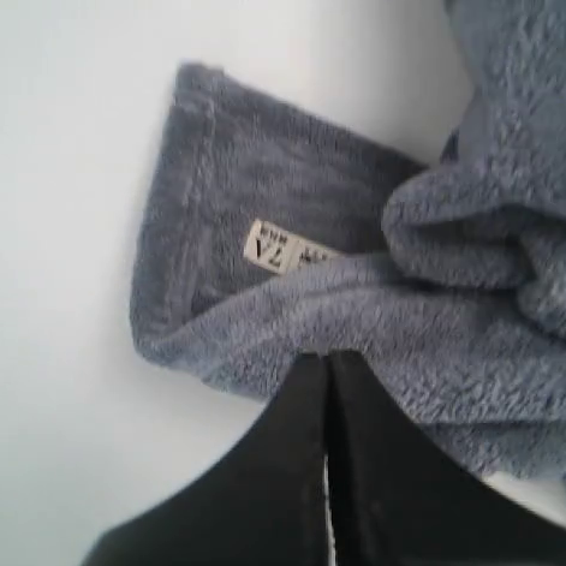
Seen from the wrist camera, the towel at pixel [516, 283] is offset from the fingertips by 64 mm right.
The fingertips would draw level with the towel after a forward move of 86 mm.
